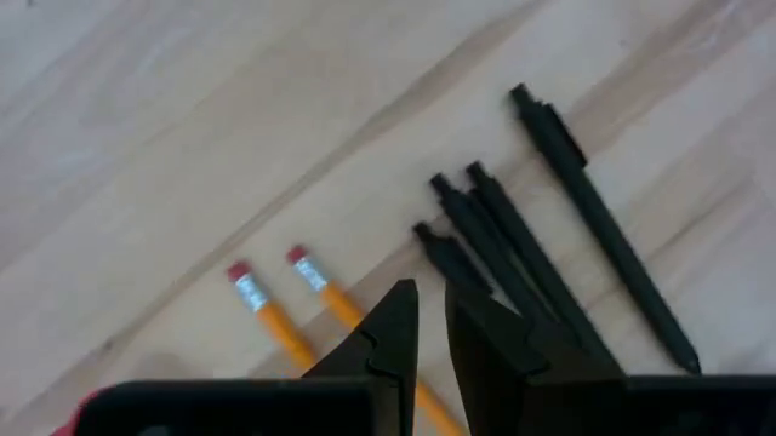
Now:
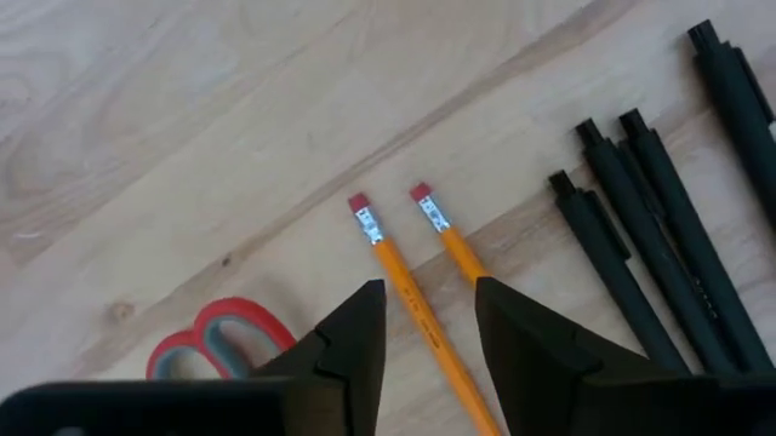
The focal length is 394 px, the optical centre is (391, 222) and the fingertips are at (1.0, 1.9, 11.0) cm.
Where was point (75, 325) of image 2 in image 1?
out of view
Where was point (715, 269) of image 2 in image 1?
[562, 293]
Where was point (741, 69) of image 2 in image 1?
[555, 121]
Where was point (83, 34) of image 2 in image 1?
out of view
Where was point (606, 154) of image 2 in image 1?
[460, 202]
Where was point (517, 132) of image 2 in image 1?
[379, 190]
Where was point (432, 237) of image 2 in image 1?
[313, 296]
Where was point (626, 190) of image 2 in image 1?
[479, 234]
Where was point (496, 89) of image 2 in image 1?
[358, 150]
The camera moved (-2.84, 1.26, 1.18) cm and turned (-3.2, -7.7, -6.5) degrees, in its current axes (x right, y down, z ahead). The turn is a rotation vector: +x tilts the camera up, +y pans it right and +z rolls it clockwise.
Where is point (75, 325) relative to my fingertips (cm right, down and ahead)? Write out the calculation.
Match in image 1: out of view, so can't triangulate
Depth ≈ 17.0 cm
Right of the camera ≈ -13.8 cm
Down from the camera ≈ 4.5 cm
Offset = (right, down, depth) − fingertips = (-13.8, 4.5, 17.0) − (1.0, 1.9, 11.0) = (-14.8, 2.6, 6.0) cm
Between the fingers? no
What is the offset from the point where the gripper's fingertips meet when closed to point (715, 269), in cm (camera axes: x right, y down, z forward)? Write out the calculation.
Match in image 1: (562, 293)
Lens distortion: small
Corrected for the turn = (562, 293) rotated by (3.2, 7.7, 6.5) degrees = (618, 298)
Disparity in x = 618 − 715 = -97 px
Pixels from centre = 618 − 391 = 227 px
Depth = (focal length × move right − pixels from centre × move ahead) / disparity = (394 × (-2.84) − 227 × 1.18) / (-97) = (-1118.96 − 267.86) / (-97) = -1386.82 / (-97) = 14.3 cm
Right of the camera ≈ 12.0 cm
Down from the camera ≈ 1.7 cm
Offset = (right, down, depth) − fingertips = (12.0, 1.7, 14.3) − (1.0, 1.9, 11.0) = (11.0, -0.2, 3.3) cm
Between the fingers? no
